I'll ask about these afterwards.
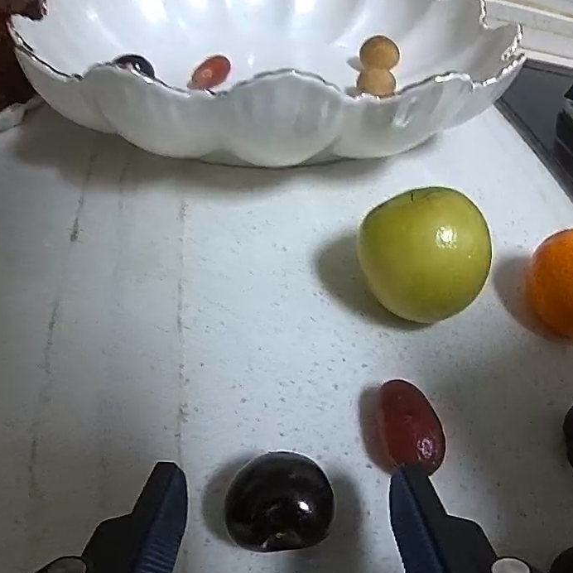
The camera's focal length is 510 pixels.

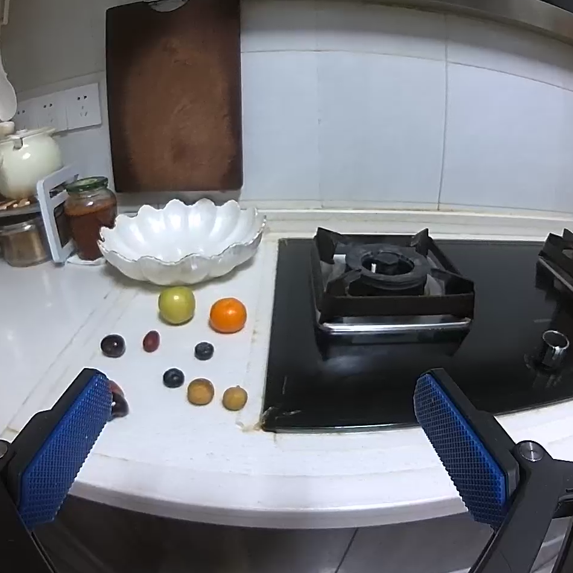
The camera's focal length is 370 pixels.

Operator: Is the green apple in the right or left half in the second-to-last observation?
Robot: Right.
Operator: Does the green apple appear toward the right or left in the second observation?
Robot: Left.
